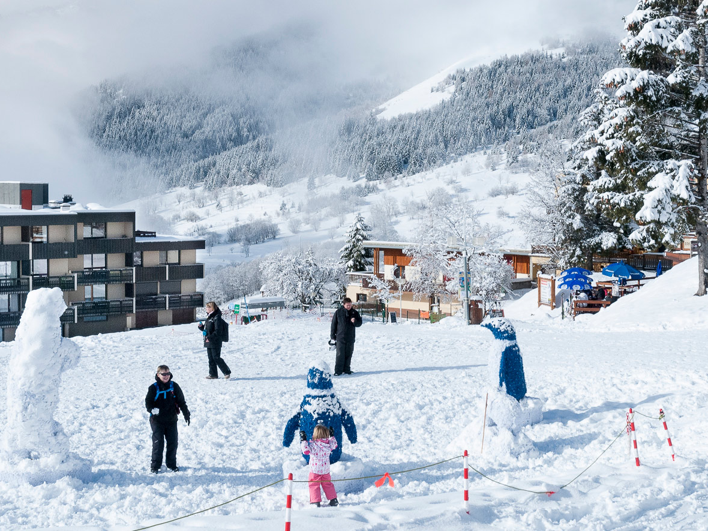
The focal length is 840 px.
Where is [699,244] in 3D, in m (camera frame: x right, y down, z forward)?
(11.36, -0.69, 26.89)

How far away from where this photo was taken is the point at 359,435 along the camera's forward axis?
1322 cm

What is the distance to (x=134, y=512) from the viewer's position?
9873 millimetres

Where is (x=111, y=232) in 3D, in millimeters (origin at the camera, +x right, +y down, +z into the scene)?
(-16461, -2256, 59392)

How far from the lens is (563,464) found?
11823 millimetres

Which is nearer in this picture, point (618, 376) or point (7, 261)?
point (618, 376)

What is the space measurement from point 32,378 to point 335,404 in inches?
148

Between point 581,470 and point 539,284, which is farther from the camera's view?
point 539,284

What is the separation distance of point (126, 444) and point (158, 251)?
50490 mm

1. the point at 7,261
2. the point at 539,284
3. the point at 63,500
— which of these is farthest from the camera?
the point at 7,261

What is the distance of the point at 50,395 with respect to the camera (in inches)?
431

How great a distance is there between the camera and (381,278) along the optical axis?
7257 centimetres

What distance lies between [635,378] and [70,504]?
34.7 feet

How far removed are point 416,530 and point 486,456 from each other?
11.3 ft

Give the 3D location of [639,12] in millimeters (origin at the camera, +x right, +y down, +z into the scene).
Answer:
(9563, -8486, 27549)

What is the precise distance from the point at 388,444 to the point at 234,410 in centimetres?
310

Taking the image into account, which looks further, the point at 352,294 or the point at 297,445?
the point at 352,294

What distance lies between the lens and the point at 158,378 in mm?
11114

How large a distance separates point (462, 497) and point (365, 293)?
202 feet

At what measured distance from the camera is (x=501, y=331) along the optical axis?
12.9 m

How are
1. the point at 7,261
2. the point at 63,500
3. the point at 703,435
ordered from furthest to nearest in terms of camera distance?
the point at 7,261, the point at 703,435, the point at 63,500

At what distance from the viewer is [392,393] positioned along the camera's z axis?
15716 millimetres

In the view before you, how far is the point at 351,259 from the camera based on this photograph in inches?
3113
